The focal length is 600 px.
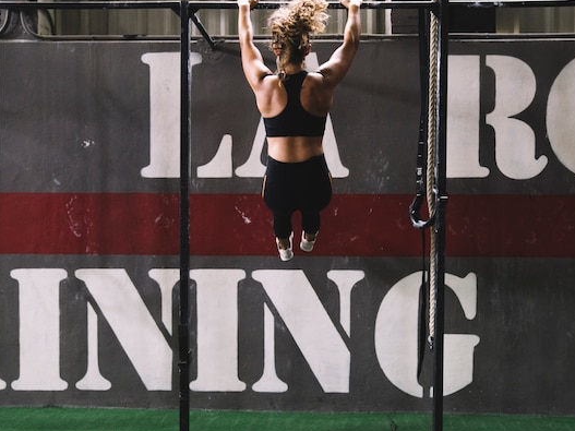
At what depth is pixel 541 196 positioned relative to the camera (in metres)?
3.77

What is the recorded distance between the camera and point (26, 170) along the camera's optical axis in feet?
12.8

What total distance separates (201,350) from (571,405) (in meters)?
2.38

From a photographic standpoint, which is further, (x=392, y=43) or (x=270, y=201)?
(x=392, y=43)

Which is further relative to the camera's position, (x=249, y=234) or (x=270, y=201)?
(x=249, y=234)

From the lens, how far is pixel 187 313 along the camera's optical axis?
263 centimetres

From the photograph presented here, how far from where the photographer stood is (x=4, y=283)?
12.7ft

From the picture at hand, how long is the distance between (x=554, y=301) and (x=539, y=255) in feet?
1.00

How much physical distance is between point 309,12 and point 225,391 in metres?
2.44

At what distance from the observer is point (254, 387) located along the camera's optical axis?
386 centimetres

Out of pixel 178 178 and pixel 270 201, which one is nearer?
pixel 270 201

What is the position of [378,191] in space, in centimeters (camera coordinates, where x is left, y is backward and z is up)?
(-58, -381, 15)

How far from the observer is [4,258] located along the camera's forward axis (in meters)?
3.88

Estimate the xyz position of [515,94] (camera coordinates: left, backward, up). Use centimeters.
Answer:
(-143, -375, 76)

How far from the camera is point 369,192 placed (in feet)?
12.5

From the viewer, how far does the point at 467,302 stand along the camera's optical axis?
3801mm

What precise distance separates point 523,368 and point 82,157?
313 cm

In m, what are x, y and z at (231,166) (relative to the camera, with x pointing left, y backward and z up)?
(0.36, -3.84, 0.31)

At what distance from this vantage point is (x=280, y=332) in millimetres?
3842

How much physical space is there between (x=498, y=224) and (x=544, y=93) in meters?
0.87

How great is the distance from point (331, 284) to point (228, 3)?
6.17 ft
